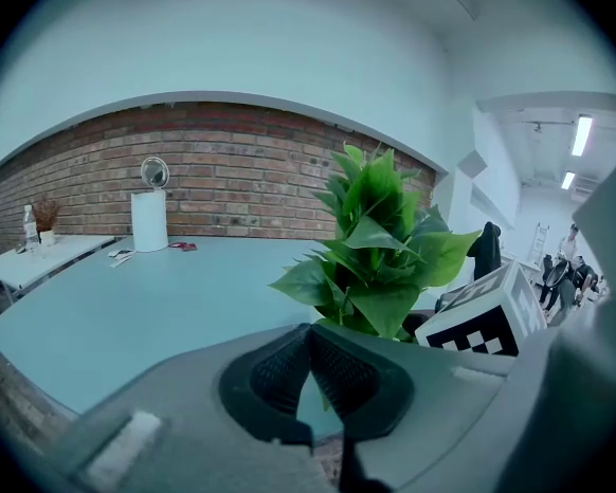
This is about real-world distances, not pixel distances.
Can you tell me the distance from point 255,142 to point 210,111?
0.277m

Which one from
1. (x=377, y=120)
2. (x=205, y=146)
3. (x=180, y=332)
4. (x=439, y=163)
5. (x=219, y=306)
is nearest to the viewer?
(x=180, y=332)

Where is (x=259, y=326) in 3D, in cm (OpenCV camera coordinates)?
(-8.5, 14.1, 25.7)

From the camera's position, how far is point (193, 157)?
592 mm

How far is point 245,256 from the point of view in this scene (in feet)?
1.792

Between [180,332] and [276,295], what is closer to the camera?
[180,332]

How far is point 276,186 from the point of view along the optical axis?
76.2 cm

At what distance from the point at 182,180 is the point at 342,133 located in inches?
33.93

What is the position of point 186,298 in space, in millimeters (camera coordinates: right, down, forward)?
(-256, 111, 281)

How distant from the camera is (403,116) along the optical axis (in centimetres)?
73.0

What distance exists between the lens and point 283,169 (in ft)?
2.453

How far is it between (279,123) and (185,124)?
45.7 cm

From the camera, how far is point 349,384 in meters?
0.068

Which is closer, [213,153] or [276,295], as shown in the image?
[276,295]

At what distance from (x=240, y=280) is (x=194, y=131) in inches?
29.11

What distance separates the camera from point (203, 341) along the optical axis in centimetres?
20.0

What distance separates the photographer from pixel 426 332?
8.4 centimetres

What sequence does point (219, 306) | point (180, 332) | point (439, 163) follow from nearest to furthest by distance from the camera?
point (180, 332)
point (219, 306)
point (439, 163)

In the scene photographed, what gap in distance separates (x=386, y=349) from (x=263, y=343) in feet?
0.210

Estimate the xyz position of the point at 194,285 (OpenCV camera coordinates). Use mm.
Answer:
(-274, 93, 331)

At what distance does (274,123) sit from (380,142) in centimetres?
65.5

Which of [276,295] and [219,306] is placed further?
[276,295]

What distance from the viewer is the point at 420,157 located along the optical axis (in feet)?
2.908
